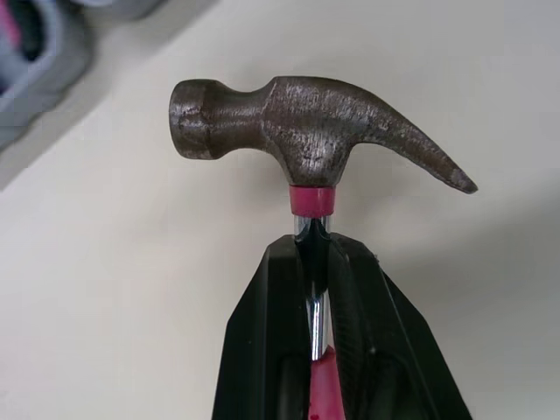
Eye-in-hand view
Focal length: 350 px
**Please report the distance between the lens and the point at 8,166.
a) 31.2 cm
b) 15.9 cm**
b

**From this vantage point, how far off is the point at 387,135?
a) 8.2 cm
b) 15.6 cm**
a

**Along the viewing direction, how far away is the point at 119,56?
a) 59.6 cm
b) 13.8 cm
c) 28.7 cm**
b

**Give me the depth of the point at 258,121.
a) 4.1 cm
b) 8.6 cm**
b

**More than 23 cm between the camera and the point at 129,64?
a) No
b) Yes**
a

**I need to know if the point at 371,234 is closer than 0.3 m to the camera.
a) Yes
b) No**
a

